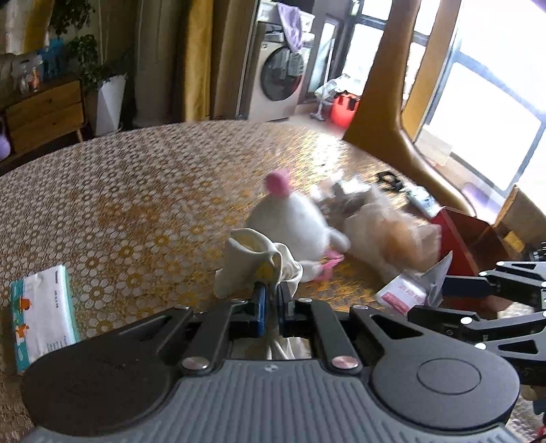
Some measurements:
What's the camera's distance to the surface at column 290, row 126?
62.8 cm
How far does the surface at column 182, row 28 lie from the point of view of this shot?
106.6 cm
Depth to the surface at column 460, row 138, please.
181.2 cm
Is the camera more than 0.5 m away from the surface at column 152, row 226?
no
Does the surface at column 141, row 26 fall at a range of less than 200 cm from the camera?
yes
